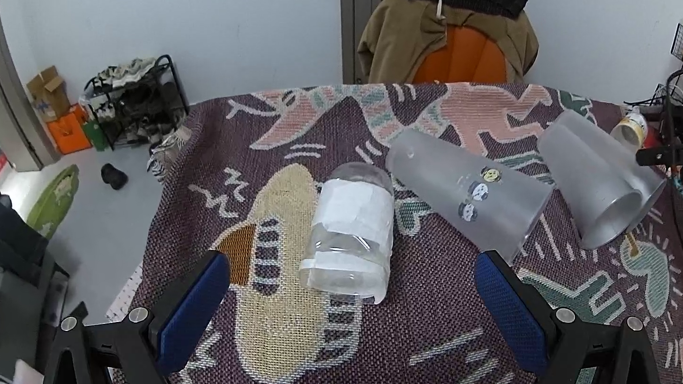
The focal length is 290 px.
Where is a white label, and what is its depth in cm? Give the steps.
Location: (354, 206)
Endpoints: (320, 196), (392, 223)
Apparent size = sqrt((392 - 320)^2 + (223 - 196)^2) = 77 px
Real size: about 5.8 cm
Depth = focal length * real size / apparent size = 290 * 5.8 / 77 = 21.8 cm
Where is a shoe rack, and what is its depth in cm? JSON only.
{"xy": [134, 102], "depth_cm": 134.1}
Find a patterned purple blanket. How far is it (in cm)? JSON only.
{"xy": [395, 349], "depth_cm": 18.6}
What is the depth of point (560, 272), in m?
0.22
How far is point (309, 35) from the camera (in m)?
1.50
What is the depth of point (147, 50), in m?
1.34
